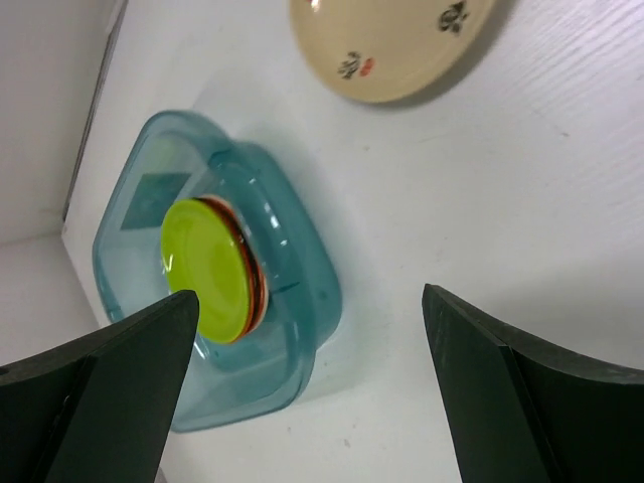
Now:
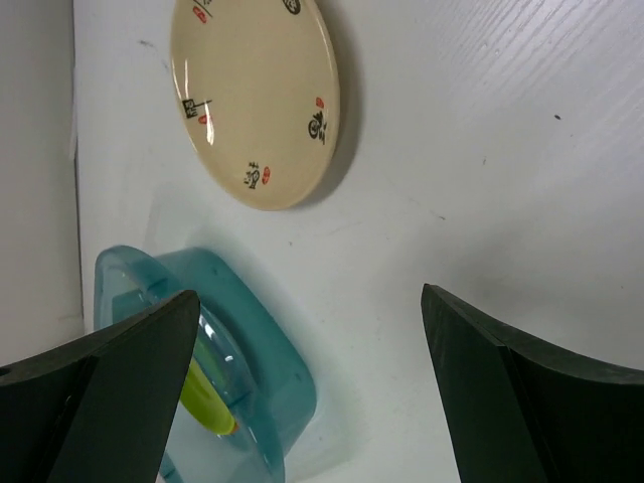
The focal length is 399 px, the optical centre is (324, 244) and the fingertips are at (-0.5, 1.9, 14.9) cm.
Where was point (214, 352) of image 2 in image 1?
[270, 234]
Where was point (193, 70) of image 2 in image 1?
out of view
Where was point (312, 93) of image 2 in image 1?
out of view
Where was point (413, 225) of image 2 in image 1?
[526, 141]
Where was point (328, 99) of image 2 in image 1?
out of view
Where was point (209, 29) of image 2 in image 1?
out of view
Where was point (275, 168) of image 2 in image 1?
[381, 60]
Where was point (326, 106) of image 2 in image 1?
out of view
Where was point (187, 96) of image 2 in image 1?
out of view
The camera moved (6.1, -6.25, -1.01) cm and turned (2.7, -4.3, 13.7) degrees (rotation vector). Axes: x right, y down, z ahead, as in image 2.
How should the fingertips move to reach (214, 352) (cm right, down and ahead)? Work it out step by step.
Same point in image 1: (270, 234)
Lens distortion: small
Corrected for the turn = (270, 234) rotated by (-2.7, 4.3, -13.7) degrees = (301, 262)
Disparity in y = 262 - 352 = -90 px
Pixels from centre = 262 - 244 = 18 px
Depth = (focal length * move down - pixels from centre * move ahead) / disparity = (399 * (-6.25) - 18 * (-1.01)) / (-90) = (-2493.75 - (-18.18)) / (-90) = -2475.57 / (-90) = 27.5 cm
Right of the camera = (x - centre x) * depth / focal length = (214 - 324) * 27.5 / 399 = -7.6 cm
Down from the camera = (y - centre y) * depth / focal length = (352 - 244) * 27.5 / 399 = 7.4 cm
Offset = (right, down, depth) - fingertips = (-7.6, 7.4, 27.5) - (-0.5, 1.9, 14.9) = (-7.1, 5.5, 12.6) cm
Between the fingers? no
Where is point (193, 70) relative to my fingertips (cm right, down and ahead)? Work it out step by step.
Same point in image 1: out of view, so can't triangulate
Estimated depth: about 27.8 cm
Right of the camera = (x - centre x) * depth / focal length = (193 - 324) * 27.8 / 399 = -9.1 cm
Down from the camera = (y - centre y) * depth / focal length = (70 - 244) * 27.8 / 399 = -12.1 cm
Offset = (right, down, depth) - fingertips = (-9.1, -12.1, 27.8) - (-0.5, 1.9, 14.9) = (-8.6, -14.0, 12.9) cm
Between the fingers? no
